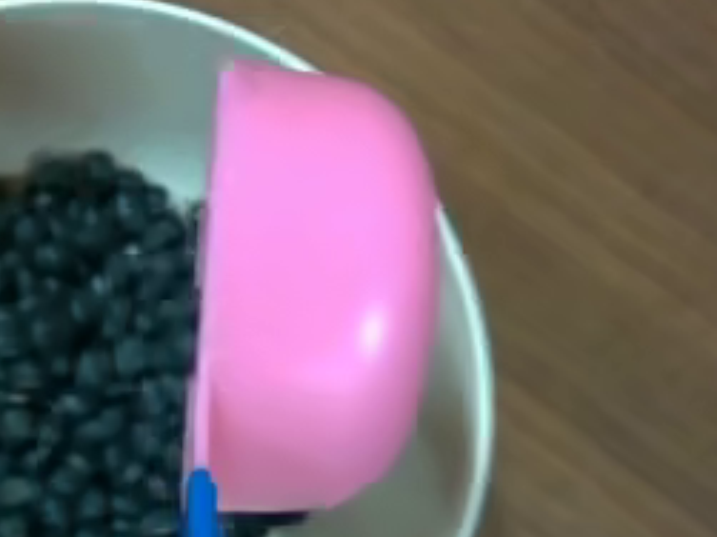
(1) If you stretched a string from the spot at pixel (149,381) straight to the beans at (7,387), how long would it be?
Solution: 3.5 cm.
(2) What's the distance to the pink scoop at (315,287) from the camera position?
Solution: 12.7 cm.
(3) Tell me the distance from the viewpoint to the beans at (7,387).
Solution: 21.3 cm.
(4) Let me know whether the spot at pixel (38,52) is farther from the camera than 10 cm. True or false?
Solution: True.
